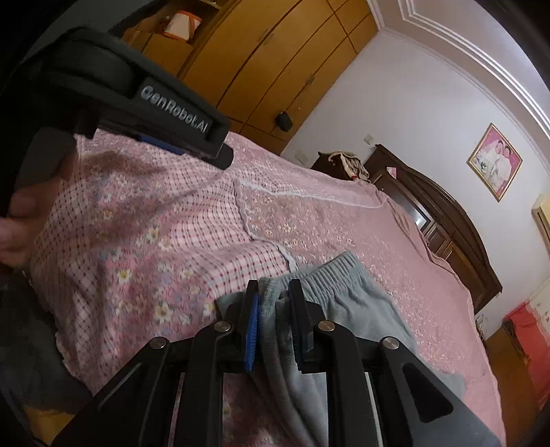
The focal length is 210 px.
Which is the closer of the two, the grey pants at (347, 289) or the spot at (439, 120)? grey pants at (347, 289)
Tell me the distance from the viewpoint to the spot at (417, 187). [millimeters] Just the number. 1730
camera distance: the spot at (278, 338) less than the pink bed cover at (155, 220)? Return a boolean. True
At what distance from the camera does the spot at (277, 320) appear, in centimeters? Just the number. 11.3
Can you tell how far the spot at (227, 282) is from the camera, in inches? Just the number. 5.7
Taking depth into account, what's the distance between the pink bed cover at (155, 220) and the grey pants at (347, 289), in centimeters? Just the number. 16.4
